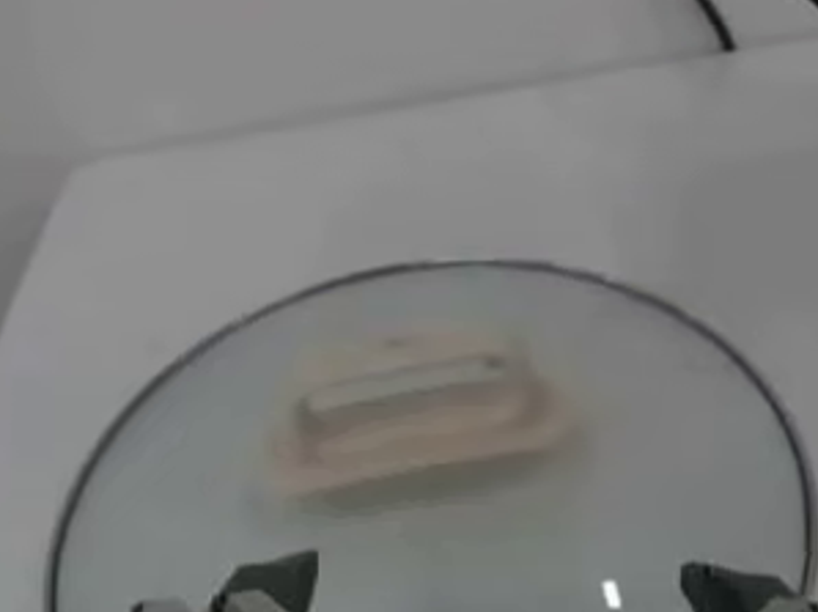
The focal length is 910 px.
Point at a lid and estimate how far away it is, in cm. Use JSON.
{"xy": [489, 429], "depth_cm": 31.3}
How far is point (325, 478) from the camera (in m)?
0.309
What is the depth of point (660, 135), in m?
0.533
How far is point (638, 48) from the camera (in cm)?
60.8
